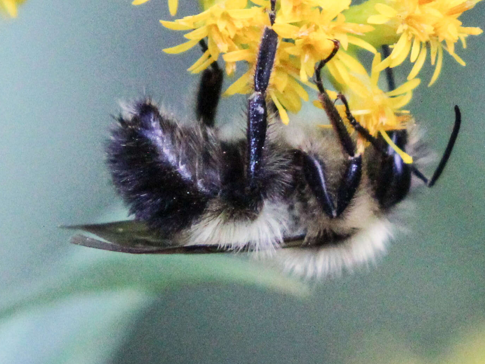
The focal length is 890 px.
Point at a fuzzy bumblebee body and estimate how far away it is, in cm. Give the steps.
Position in the image: (256, 179)
Endpoints: (113, 176), (433, 182)
Size in pixels = √((433 - 113)² + (182 - 176)²) = 320 px
Real size ≈ 1.4 cm
Distance from the camera = focal length · real size / size in pixels = 890 · 1.4 / 320 = 3.9 cm
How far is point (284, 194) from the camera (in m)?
0.039
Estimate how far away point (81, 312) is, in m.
0.043
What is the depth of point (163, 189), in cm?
3.7
